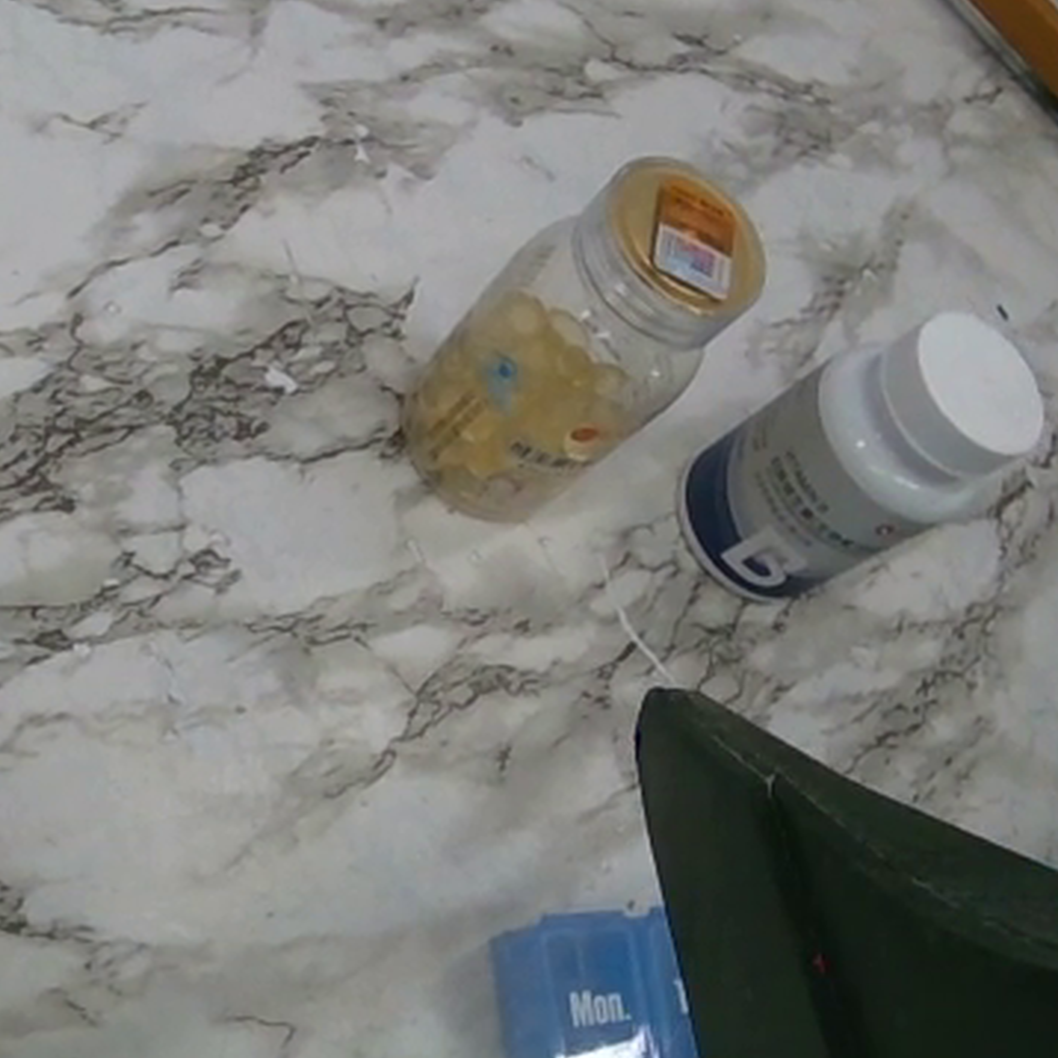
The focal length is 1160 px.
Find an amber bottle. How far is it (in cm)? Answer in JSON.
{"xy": [577, 335], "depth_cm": 24.6}
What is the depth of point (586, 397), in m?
0.256
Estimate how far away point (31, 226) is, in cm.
29.2
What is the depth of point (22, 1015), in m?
0.226
